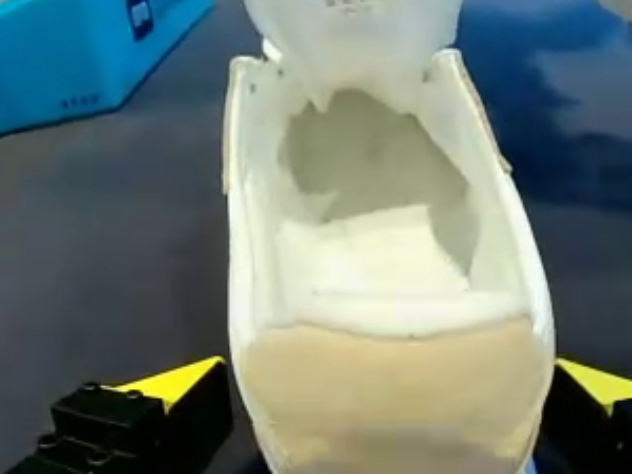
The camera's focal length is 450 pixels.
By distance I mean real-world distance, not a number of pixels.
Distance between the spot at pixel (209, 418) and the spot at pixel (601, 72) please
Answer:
That's roughly 44.5 cm.
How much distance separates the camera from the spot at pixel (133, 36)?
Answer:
Estimated at 42.5 cm.
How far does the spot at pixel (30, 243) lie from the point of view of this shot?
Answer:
About 27.6 cm from the camera.
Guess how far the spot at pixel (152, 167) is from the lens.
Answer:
Close to 32.1 cm.
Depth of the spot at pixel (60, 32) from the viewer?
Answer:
Roughly 34.6 cm from the viewpoint.
